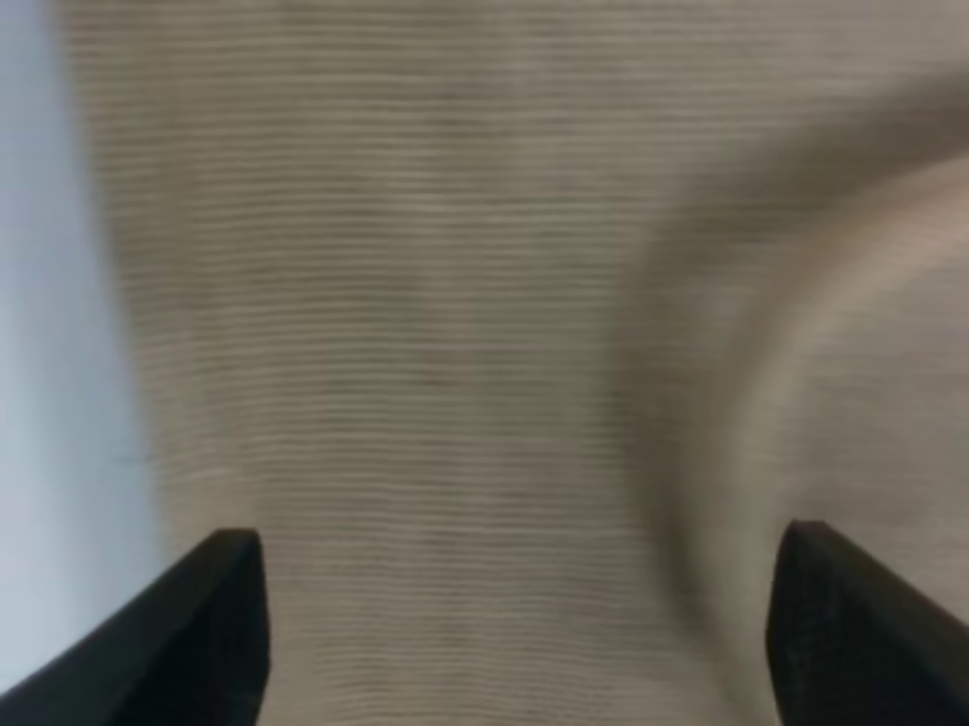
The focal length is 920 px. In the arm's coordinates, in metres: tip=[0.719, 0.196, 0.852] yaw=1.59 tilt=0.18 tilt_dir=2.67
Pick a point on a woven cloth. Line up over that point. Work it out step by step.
Woven cloth: at (441, 303)
Where the gripper would land: (488, 469)
Gap right in the picture ≈ -0.007 m
Gap up in the picture ≈ 0.031 m
Picture right, in the arm's axes = (cos(yaw), sin(yaw)) = (cos(1.59), sin(1.59)) = (-0.019, 1.000)
Picture up, in the arm's axes = (-sin(yaw), cos(yaw)) = (-1.000, -0.019)
Move = gap right · picture right + gap up · picture up = -0.007 · (-0.019, 1.000) + 0.031 · (-1.000, -0.019) = (-0.031, -0.008) m
New position = tip + move = (0.719, 0.196) + (-0.031, -0.008) = (0.688, 0.188) m
Length of the move = √((-0.031)² + (-0.008)²) = 0.032 m
Lined up before the move (within 0.02 m)? 0.032 ≥ 0.02, so no
